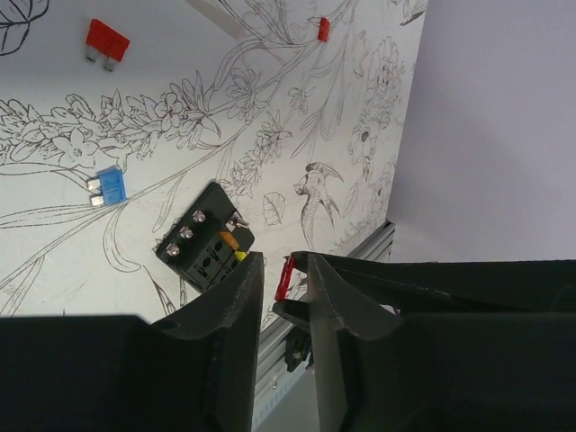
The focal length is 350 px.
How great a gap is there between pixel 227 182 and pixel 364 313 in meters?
0.220

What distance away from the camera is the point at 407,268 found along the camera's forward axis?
149 mm

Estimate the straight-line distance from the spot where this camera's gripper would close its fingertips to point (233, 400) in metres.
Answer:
0.075

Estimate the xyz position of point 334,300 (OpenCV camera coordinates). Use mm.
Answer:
(12, 22, 92)

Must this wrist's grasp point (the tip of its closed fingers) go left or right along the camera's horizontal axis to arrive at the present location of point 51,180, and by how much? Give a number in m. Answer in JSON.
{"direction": "left", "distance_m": 0.113}

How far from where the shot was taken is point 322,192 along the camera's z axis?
17.00 inches

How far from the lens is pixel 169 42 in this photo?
0.676ft

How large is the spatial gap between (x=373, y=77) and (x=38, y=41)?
38.9 centimetres

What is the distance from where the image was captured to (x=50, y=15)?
15.6 cm

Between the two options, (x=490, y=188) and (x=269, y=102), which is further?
(x=490, y=188)

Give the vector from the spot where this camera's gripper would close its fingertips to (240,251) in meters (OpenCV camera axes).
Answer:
(-0.033, 0.010, 0.141)

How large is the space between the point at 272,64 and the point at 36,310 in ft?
0.774

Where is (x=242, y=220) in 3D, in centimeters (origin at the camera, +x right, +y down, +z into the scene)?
(-3.9, 0.2, 29.9)

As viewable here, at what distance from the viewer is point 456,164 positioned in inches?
24.65

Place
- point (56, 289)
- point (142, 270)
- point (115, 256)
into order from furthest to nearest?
point (142, 270) > point (115, 256) > point (56, 289)

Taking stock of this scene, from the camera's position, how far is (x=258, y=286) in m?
0.132

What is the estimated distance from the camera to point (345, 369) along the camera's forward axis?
5.3cm

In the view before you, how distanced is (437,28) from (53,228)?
0.608m

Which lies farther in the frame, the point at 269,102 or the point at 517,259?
the point at 517,259

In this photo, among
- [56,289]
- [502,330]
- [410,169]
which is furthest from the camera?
[410,169]

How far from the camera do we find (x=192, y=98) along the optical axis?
23.1 centimetres

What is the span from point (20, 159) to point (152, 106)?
7.6 cm

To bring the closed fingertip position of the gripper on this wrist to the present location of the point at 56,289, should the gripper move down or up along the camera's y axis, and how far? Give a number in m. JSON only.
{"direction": "down", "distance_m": 0.022}

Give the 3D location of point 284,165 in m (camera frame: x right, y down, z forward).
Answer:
(-0.004, -0.051, 0.347)

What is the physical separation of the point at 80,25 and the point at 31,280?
130 mm

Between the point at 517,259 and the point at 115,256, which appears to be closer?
the point at 115,256

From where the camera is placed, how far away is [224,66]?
24.6 centimetres
